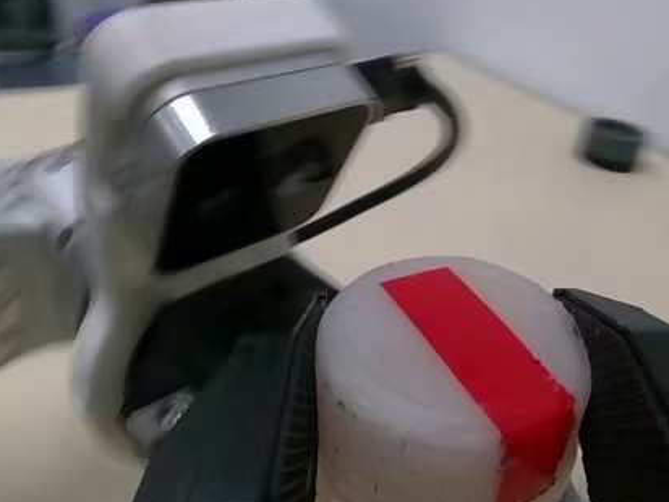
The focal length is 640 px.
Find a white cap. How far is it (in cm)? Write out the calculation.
Location: (454, 363)
Endpoints: (319, 404), (585, 404)
Size in pixels = 585 − 319 = 266 px
Real size ≈ 3.3 cm
Depth = focal length × real size / size in pixels = 640 × 3.3 / 266 = 7.9 cm
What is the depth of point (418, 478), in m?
0.075
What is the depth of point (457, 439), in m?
0.073
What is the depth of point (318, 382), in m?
0.082
